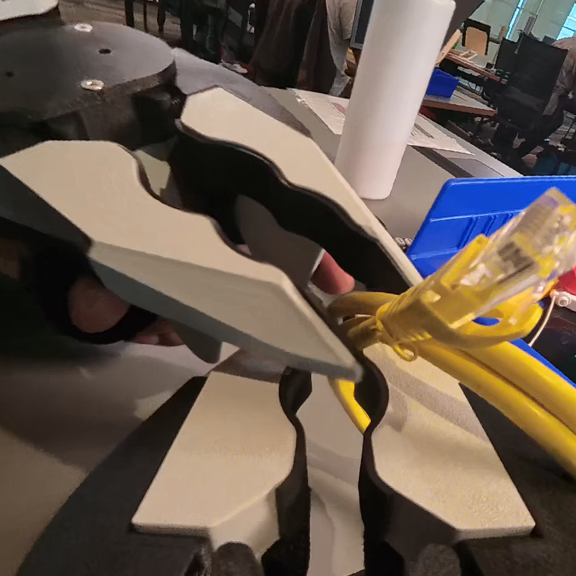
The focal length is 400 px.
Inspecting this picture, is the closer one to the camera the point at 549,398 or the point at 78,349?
the point at 549,398

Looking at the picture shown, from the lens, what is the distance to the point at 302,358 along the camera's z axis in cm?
8.6

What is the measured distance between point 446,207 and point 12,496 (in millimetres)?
270

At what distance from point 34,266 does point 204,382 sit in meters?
0.059

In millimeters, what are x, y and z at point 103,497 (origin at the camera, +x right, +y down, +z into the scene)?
(-31, 36, 69)

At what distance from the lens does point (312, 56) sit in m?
2.224

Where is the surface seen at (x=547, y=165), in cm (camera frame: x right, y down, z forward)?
(254.3, -117.6, 375.9)

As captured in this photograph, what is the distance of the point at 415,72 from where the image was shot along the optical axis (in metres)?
0.399

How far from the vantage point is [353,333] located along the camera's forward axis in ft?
0.314

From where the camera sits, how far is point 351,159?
0.448m

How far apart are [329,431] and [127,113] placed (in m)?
0.164

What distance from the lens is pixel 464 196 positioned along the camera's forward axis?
0.262m

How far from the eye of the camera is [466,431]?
0.245 ft

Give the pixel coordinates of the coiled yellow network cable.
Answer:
[531, 383]

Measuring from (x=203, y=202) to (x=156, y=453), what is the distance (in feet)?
0.308

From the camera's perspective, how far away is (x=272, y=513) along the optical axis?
66 mm
